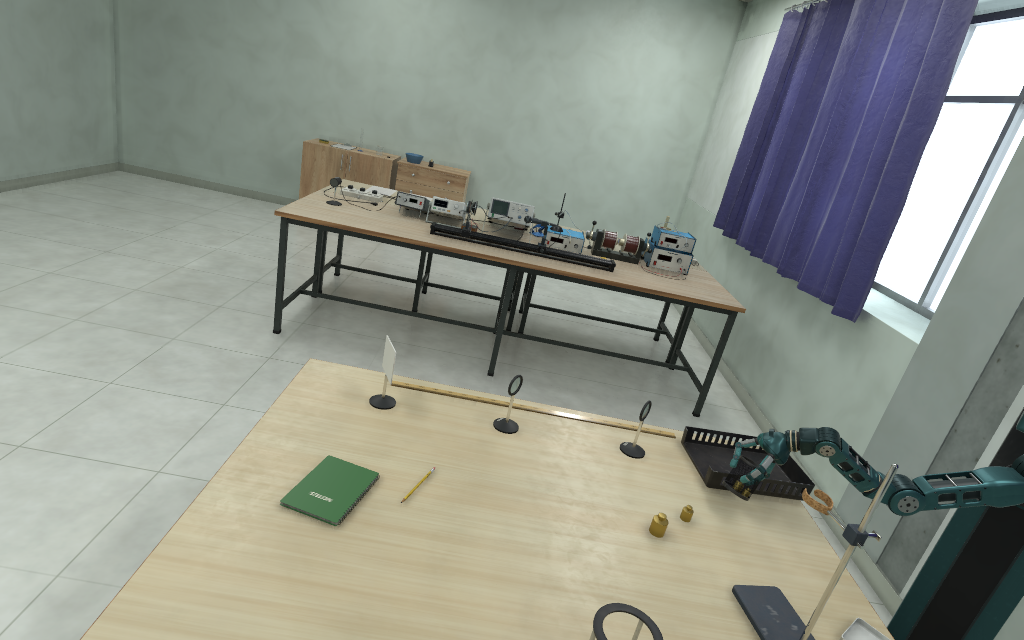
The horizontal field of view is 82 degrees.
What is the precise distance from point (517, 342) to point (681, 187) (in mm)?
3509

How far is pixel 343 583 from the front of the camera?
3.929 feet

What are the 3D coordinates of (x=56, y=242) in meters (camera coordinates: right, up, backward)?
(-3.645, 0.620, -4.694)

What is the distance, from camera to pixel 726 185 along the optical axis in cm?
587.6

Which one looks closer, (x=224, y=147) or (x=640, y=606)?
(x=640, y=606)

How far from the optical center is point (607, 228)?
285.05 inches

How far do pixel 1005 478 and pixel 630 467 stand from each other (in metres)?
0.972

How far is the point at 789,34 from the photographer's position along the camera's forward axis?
4.956 m

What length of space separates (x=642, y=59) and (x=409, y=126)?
2.751 m

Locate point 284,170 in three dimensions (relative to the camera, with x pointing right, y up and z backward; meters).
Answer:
(-2.743, 1.802, -7.073)

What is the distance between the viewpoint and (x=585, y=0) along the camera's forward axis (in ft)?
20.850

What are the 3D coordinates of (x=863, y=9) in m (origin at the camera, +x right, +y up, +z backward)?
(2.300, 2.031, -3.838)

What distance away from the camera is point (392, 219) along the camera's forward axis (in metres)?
4.107

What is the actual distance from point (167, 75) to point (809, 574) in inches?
308.01

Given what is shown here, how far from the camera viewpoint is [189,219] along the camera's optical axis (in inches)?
233.70

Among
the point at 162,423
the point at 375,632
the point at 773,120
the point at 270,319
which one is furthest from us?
the point at 773,120

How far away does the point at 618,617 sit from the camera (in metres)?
1.264

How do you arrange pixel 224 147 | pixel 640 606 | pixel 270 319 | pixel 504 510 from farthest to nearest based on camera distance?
pixel 224 147, pixel 270 319, pixel 504 510, pixel 640 606

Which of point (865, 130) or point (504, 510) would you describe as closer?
point (504, 510)

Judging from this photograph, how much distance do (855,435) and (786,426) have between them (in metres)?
0.703

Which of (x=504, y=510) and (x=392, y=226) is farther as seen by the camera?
(x=392, y=226)

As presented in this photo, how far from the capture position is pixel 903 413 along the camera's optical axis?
289.5 cm

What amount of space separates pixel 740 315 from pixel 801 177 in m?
1.247
